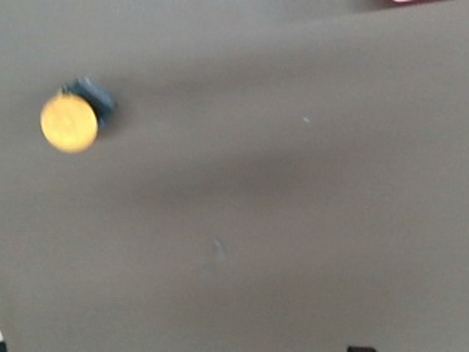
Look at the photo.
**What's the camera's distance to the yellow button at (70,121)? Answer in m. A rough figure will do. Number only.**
0.40

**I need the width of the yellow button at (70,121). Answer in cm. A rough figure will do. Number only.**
4

